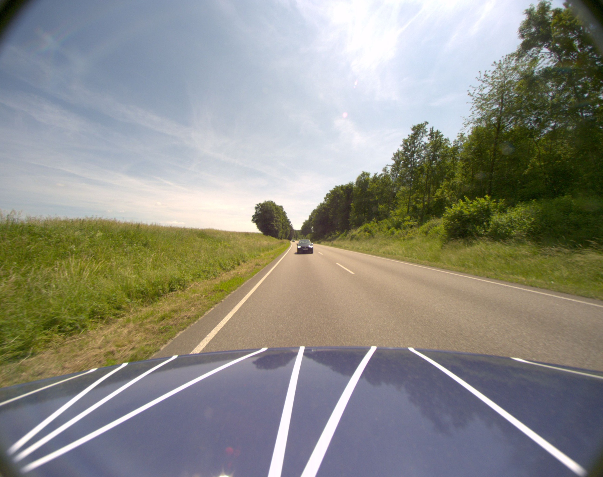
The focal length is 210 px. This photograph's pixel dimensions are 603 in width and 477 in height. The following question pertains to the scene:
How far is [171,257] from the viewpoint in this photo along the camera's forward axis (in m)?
11.9

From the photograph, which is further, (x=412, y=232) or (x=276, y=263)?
(x=412, y=232)

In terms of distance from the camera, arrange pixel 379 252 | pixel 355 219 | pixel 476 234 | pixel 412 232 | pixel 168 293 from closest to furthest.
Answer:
pixel 168 293
pixel 476 234
pixel 379 252
pixel 412 232
pixel 355 219

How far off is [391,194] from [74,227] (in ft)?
185

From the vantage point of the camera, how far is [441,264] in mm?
12879

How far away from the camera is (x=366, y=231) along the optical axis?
4426cm

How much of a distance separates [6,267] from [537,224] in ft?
67.4

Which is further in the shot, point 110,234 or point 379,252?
point 379,252

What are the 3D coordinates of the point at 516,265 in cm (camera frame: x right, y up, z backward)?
(853, -99, -846)

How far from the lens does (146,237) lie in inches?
469

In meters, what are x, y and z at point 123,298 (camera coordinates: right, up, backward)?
(-4.39, -1.41, -5.19)

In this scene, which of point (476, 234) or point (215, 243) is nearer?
point (476, 234)

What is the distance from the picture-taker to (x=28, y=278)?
5389 mm

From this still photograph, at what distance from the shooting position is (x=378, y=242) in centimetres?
2822

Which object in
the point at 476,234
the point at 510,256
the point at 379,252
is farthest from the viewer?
the point at 379,252

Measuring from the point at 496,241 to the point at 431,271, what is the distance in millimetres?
6642

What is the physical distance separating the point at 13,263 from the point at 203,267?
522cm

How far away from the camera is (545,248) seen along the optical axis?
9868 mm

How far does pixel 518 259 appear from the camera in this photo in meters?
10.0

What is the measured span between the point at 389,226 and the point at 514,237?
19381 millimetres

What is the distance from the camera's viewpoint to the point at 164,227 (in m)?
18.2

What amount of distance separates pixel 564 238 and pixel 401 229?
19.4 metres

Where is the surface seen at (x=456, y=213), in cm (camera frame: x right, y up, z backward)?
(1181, 212, -1625)
